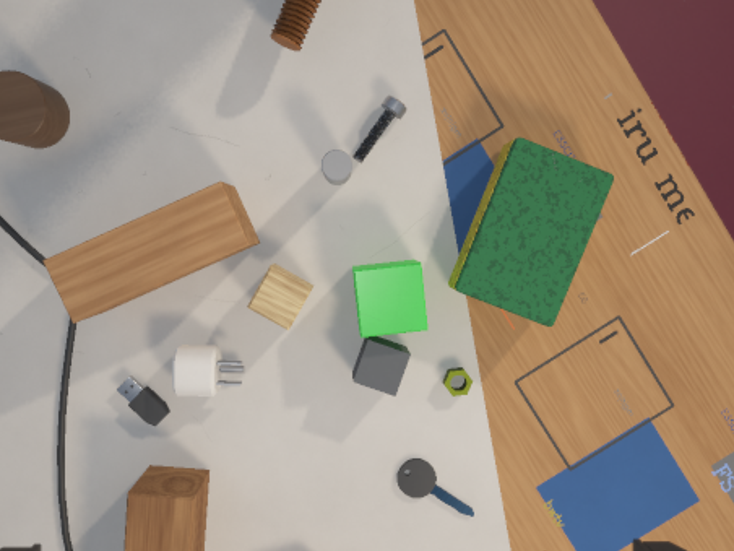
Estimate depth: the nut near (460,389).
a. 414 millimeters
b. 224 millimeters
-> a.
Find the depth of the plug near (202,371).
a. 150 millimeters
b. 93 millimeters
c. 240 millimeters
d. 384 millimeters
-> d.
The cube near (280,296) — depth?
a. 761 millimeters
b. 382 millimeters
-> b.
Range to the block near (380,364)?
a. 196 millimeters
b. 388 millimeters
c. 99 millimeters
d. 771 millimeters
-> b.
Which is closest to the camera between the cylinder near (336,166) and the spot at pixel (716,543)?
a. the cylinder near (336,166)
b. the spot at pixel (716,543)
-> a.
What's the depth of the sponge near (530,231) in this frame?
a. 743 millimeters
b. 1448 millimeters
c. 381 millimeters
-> c.
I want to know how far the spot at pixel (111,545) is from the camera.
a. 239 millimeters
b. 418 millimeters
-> b.
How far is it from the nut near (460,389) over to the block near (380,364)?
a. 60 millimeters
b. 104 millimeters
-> a.
